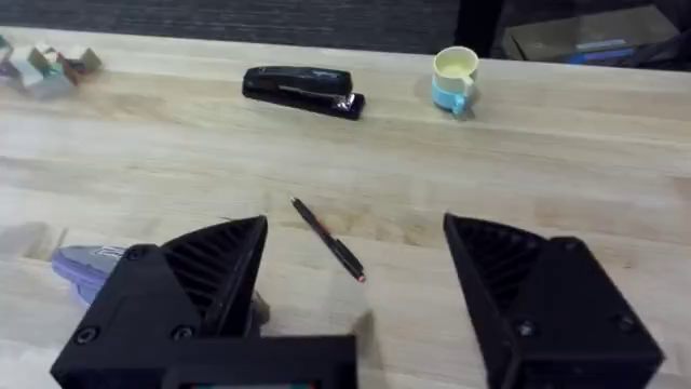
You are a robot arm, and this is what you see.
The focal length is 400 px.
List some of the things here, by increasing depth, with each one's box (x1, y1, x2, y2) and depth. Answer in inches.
1. black pen: [290, 197, 366, 283], 17.8 in
2. yellow cup: [434, 46, 479, 97], 20.2 in
3. blue cup: [432, 80, 468, 115], 20.3 in
4. black stapler: [243, 66, 365, 120], 21.0 in
5. toy block: [9, 46, 51, 83], 23.7 in
6. toy block: [0, 36, 18, 81], 24.2 in
7. toy block: [44, 51, 78, 85], 24.6 in
8. toy block: [24, 71, 77, 99], 24.7 in
9. toy block: [65, 46, 103, 75], 25.1 in
10. cardboard box: [502, 5, 679, 65], 58.6 in

